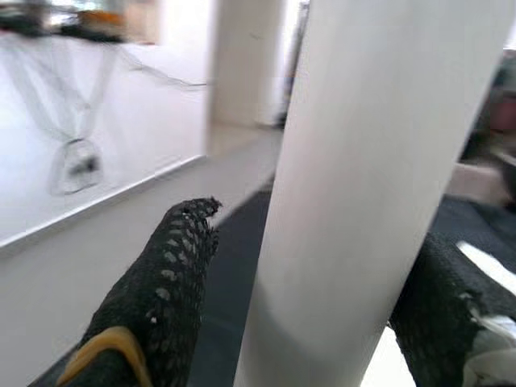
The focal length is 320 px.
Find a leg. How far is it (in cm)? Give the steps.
Location: (355, 185)
Endpoints: (275, 173), (437, 205)
Size in pixels = √((437 − 275)² + (205 − 173)²) = 165 px
True size ≈ 3.3 cm
Depth = focal length × true size / size in pixels = 320 × 3.3 / 165 = 6.4 cm
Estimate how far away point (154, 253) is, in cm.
7.0
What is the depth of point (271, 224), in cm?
7.4
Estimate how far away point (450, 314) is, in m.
0.061
